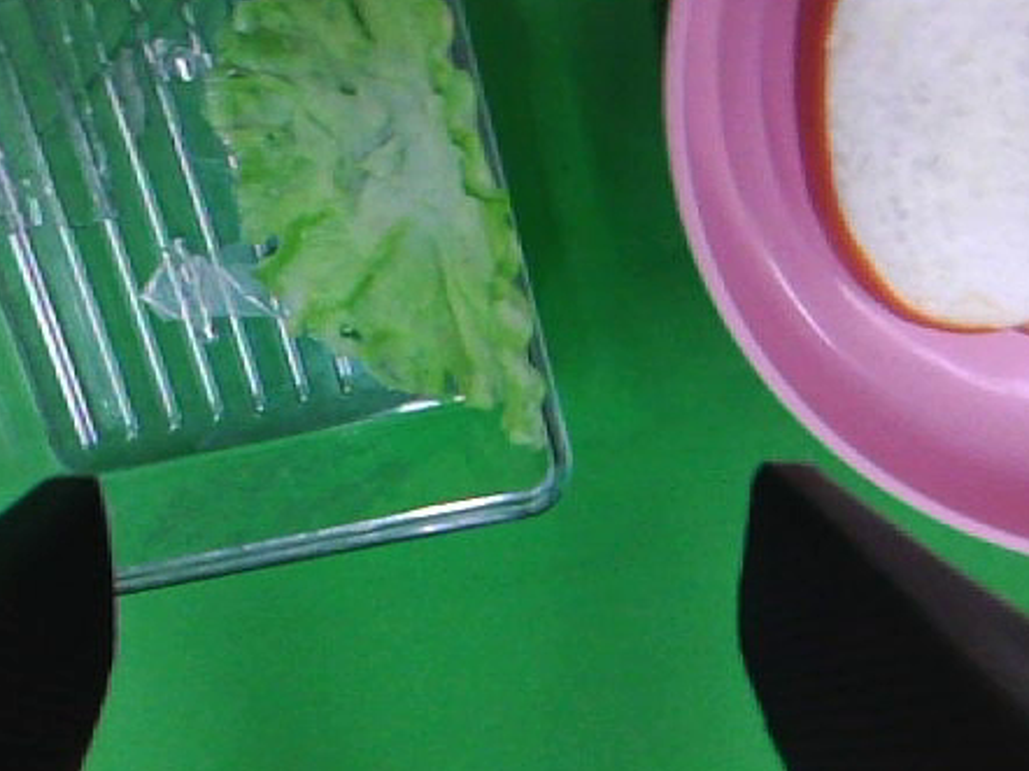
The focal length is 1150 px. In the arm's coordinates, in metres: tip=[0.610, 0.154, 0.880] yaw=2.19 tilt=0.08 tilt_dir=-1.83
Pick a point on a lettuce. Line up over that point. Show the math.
Lettuce: pixel (343, 108)
Where the gripper would land: (445, 202)
Error right in the picture: about -0.024 m
Error up in the picture: about 0.020 m
Picture right, in the arm's axes = (cos(yaw), sin(yaw)) = (cos(2.19), sin(2.19)) = (-0.580, 0.814)
Picture up, in the arm's axes = (-sin(yaw), cos(yaw)) = (-0.814, -0.580)
Move = error right * picture right + error up * picture up = -0.024 * (-0.580, 0.814) + 0.020 * (-0.814, -0.580) = (-0.002, -0.031) m
New position = tip + move = (0.610, 0.154) + (-0.002, -0.031) = (0.608, 0.123) m
Length of the move = sqrt((-0.002)^2 + (-0.031)^2) = 0.031 m
Lined up to begin with (within 0.02 m)? 0.031 >= 0.02, so no
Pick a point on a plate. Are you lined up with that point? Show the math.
Plate: pixel (1020, 439)
Where the gripper would land: (445, 202)
Error right in the picture: about 0.127 m
Error up in the picture: about -0.045 m
Picture right, in the arm's axes = (cos(yaw), sin(yaw)) = (cos(2.19), sin(2.19)) = (-0.580, 0.814)
Picture up, in the arm's axes = (-sin(yaw), cos(yaw)) = (-0.814, -0.580)
Move = error right * picture right + error up * picture up = 0.127 * (-0.580, 0.814) + (-0.045) * (-0.814, -0.580) = (-0.037, 0.129) m
New position = tip + move = (0.610, 0.154) + (-0.037, 0.129) = (0.573, 0.283) m
Length of the move = sqrt((-0.037)^2 + 0.129^2) = 0.134 m
Lined up (within 0.02 m)? 0.134 >= 0.02, so no
